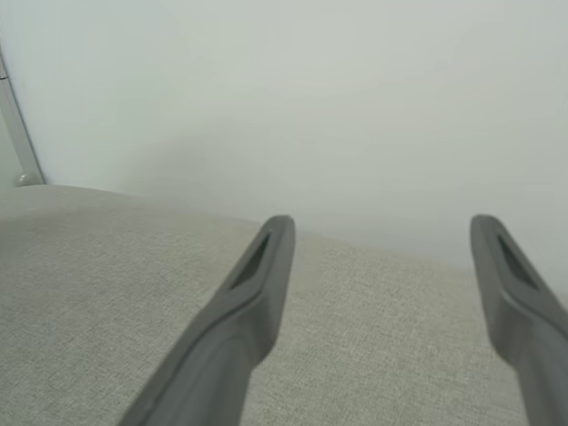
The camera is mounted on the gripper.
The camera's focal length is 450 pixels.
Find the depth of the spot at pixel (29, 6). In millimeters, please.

approx. 833 mm

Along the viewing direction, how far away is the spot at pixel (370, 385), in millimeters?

approx. 283 mm

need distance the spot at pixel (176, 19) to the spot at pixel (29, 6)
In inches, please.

approx. 12.9 in

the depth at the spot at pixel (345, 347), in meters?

approx. 0.315 m

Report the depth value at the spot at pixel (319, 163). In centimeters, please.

approx. 63.7 cm

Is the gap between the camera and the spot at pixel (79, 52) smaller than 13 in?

no

